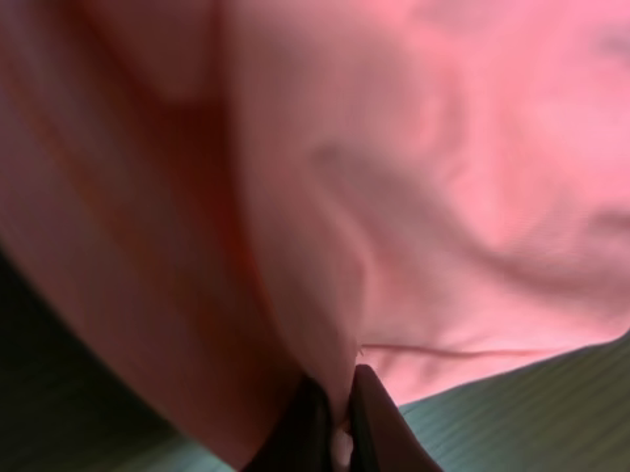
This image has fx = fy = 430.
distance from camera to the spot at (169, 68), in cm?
around 7.8 centimetres
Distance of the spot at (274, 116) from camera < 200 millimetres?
yep
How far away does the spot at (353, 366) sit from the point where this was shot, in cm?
around 10.0 centimetres
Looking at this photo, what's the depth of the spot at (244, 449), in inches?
around 3.9 inches
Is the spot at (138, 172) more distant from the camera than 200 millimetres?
nope
